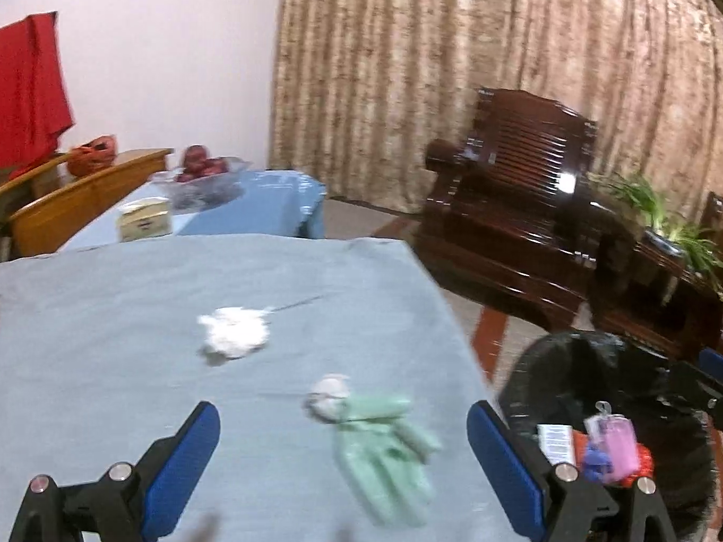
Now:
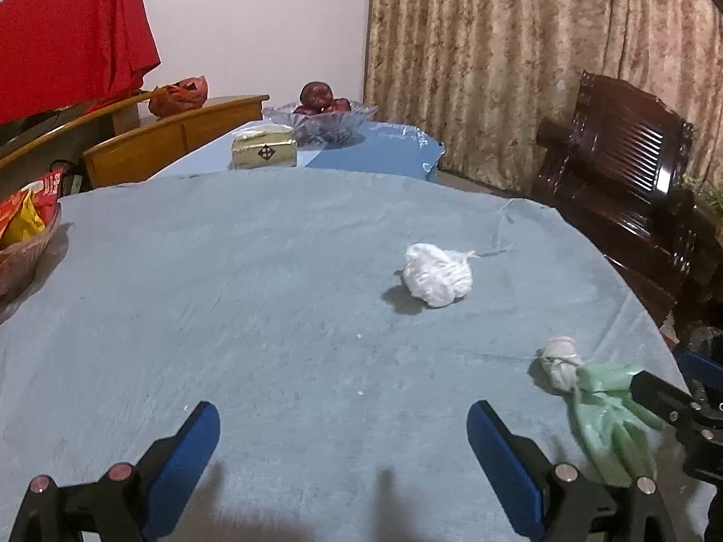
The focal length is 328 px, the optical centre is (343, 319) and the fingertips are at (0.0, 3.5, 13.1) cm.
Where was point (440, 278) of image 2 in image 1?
[231, 337]
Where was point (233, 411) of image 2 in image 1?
[95, 445]
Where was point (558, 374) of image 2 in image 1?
[324, 406]
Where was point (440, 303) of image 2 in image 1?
[237, 355]
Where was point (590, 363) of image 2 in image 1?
[361, 394]
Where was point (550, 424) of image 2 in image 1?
[313, 449]
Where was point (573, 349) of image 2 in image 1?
[339, 384]
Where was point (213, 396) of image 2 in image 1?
[85, 435]
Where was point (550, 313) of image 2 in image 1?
[348, 350]
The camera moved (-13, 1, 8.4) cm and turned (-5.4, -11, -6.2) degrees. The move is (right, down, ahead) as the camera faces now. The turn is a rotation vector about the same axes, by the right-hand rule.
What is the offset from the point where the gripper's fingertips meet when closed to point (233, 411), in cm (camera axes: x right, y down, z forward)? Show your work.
Match in image 1: (95, 445)
Lens distortion: too large to triangulate
Estimated depth ≈ 20.2 cm
Right of the camera ≈ -7.3 cm
Down from the camera ≈ 6.1 cm
Offset = (right, down, depth) - fingertips = (-7.3, 6.1, 20.2) - (0.0, 3.5, 13.1) = (-7.3, 2.6, 7.1) cm
Between the fingers? no
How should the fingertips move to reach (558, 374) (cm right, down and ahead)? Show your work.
Match in image 1: (324, 406)
Lens distortion: too large to triangulate
Estimated depth ≈ 20.1 cm
Right of the camera ≈ 15.8 cm
Down from the camera ≈ 4.1 cm
Offset = (right, down, depth) - fingertips = (15.8, 4.1, 20.1) - (0.0, 3.5, 13.1) = (15.8, 0.6, 7.0) cm
Between the fingers? no
